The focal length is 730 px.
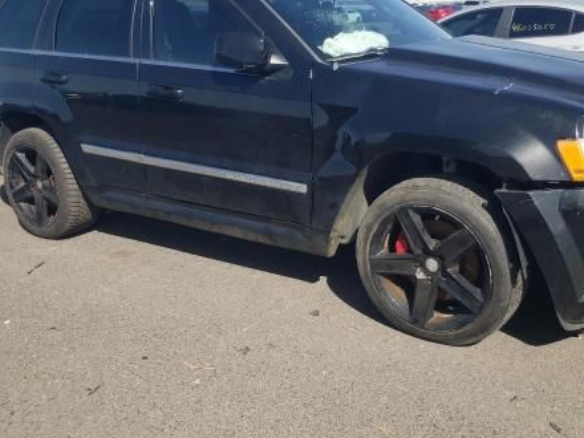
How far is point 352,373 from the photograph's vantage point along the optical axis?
3457mm

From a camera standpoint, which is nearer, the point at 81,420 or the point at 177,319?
the point at 81,420

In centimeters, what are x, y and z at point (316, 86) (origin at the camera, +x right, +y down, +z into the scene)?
(13, -68, 377)

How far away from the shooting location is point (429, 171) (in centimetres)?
372

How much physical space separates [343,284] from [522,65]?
1687mm

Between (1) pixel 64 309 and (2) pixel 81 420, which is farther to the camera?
(1) pixel 64 309

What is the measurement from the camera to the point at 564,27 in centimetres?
824

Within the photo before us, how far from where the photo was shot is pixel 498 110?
3251 millimetres

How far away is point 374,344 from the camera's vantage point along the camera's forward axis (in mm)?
3712

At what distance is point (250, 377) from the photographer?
347 cm

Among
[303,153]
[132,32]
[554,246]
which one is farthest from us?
[132,32]

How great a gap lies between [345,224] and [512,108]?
1.10 m

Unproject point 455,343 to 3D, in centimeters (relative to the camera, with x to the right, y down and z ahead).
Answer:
(81, 61, 361)

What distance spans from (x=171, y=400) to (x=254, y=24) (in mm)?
2035

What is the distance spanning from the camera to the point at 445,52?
12.8 ft

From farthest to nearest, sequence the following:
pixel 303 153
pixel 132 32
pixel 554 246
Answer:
pixel 132 32, pixel 303 153, pixel 554 246

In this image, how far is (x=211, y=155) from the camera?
4.26 metres

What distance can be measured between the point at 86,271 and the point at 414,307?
2332 millimetres

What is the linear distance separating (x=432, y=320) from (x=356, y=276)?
102cm

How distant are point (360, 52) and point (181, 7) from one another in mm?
1180

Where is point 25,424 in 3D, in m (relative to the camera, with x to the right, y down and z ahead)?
(-1.12, 0.86, 3.21)

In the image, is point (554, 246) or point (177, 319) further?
point (177, 319)

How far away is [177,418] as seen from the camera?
10.4 feet
